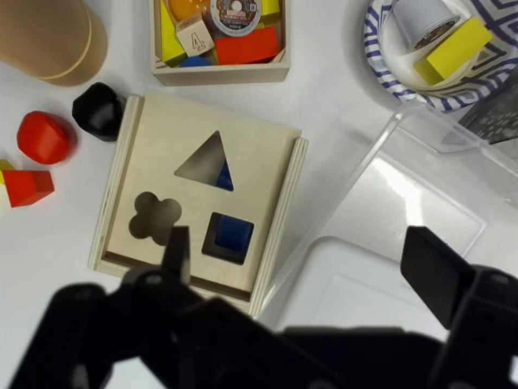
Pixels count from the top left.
deeper object, the blue block vs the patterned bowl:
the patterned bowl
grip width for the blue block:
2.7 cm
the patterned bowl near (444, 96)–the blue block near (234, 233) distance:
25.7 cm
